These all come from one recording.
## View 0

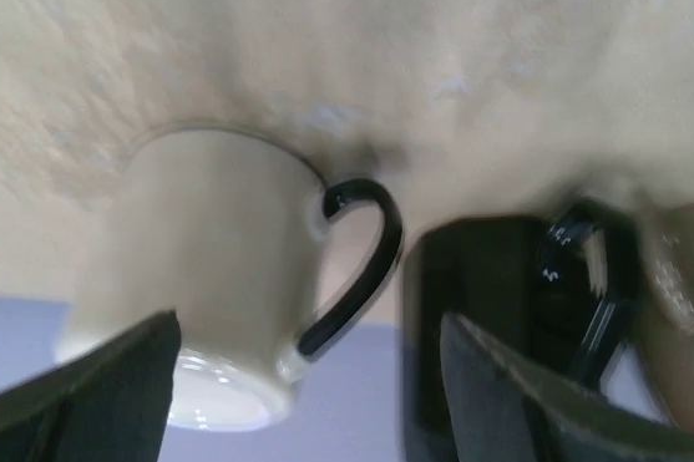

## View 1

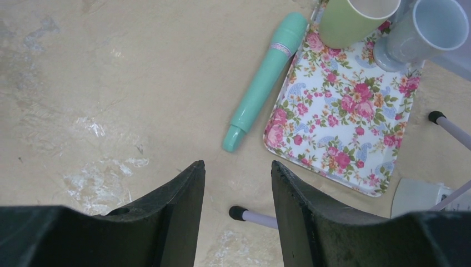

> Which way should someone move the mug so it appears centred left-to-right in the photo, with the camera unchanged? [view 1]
Left.
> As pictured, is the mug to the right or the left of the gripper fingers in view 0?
Left.
